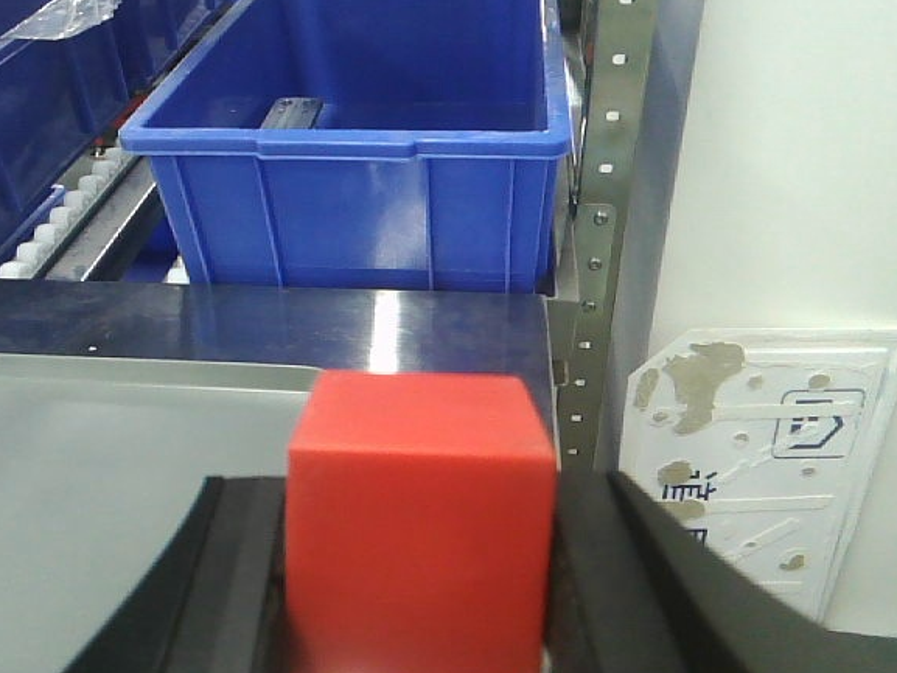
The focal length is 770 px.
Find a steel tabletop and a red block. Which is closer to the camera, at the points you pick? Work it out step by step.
Steel tabletop: pixel (445, 320), depth ≈ 61.7 cm
Red block: pixel (422, 521), depth ≈ 9.3 cm
Depths: 9.3 < 61.7
Closer: red block
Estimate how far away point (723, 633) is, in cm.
7.7
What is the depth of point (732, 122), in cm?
79.2
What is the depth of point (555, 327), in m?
0.663
